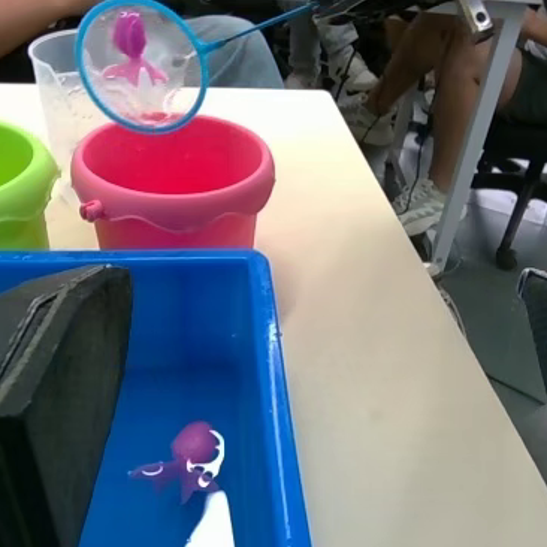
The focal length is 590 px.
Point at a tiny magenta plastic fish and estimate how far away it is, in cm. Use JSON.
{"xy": [198, 450], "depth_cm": 24.8}
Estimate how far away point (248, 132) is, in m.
0.352
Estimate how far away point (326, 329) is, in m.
0.364
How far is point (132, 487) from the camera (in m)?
0.244
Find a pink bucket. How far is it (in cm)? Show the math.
Position in the image: (208, 205)
Endpoints: (74, 184), (274, 181)
Apparent size = sqrt((274 - 74)^2 + (184 - 181)^2) = 200 px
True size ≈ 10.6 cm
Distance = focal length * true size / apparent size = 590 * 10.6 / 200 = 31.3 cm
